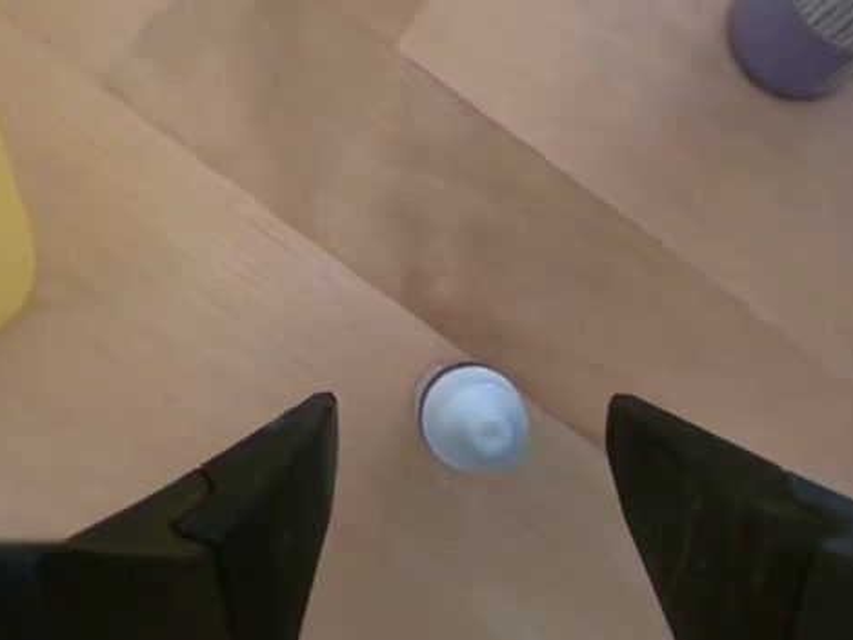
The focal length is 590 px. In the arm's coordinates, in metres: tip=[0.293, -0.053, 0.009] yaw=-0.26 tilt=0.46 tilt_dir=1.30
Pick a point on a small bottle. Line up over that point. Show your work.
Small bottle: pixel (806, 42)
Where the gripper would land: (487, 428)
Gap right in the picture ≈ 0.066 m
Gap up in the picture ≈ 0.078 m
Picture right, in the arm's axes = (cos(yaw), sin(yaw)) = (cos(-0.26), sin(-0.26)) = (0.966, -0.257)
Picture up, in the arm's axes = (-sin(yaw), cos(yaw)) = (0.257, 0.966)
Move = gap right * picture right + gap up * picture up = 0.066 * (0.966, -0.257) + 0.078 * (0.257, 0.966) = (0.084, 0.058) m
Goal = tip + move = (0.293, -0.053) + (0.084, 0.058) = (0.377, 0.005) m
Length of the move = sqrt(0.084^2 + 0.058^2) = 0.102 m
Lined up to begin with (within 0.02 m)? 0.102 >= 0.02, so no
